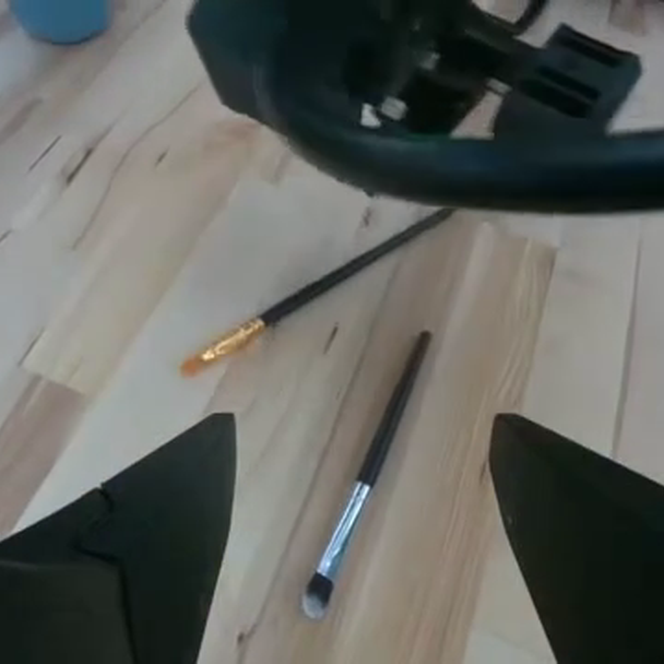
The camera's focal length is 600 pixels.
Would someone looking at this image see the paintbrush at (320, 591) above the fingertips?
no
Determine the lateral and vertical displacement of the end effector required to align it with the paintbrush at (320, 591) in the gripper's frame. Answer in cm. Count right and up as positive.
-1.1, -11.1
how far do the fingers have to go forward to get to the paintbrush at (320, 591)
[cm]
8.2
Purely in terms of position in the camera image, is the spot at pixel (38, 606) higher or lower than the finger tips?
lower
